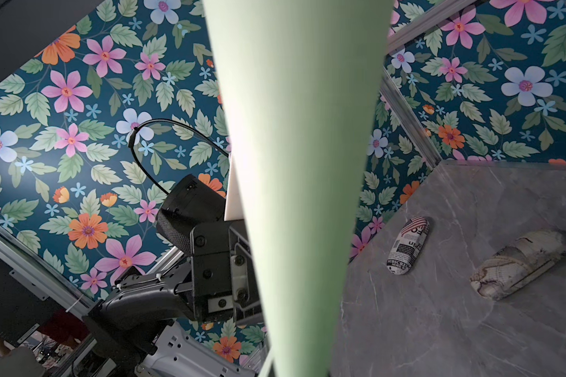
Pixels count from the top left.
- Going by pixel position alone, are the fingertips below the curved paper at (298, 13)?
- Yes.
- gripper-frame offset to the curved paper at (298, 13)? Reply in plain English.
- Shift 0.1 centimeters to the right, 9.3 centimeters up and 0.1 centimeters back.
